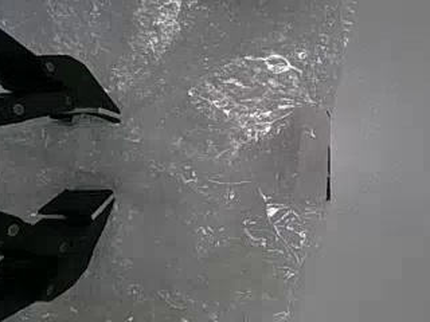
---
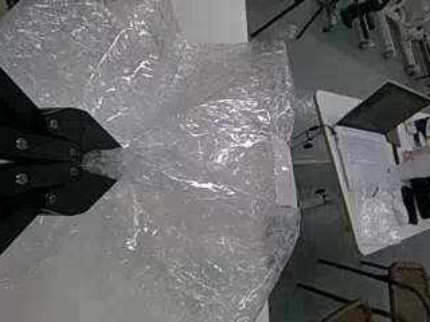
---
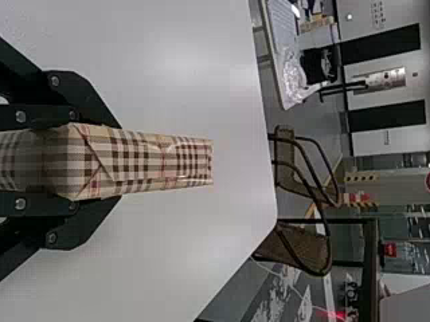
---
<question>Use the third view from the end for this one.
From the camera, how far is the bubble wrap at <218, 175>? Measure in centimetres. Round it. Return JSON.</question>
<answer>{"result_cm": 18}</answer>
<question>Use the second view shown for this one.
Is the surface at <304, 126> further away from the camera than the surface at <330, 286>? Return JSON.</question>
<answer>{"result": true}</answer>
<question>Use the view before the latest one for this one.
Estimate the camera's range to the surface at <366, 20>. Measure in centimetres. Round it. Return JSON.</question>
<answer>{"result_cm": 303}</answer>
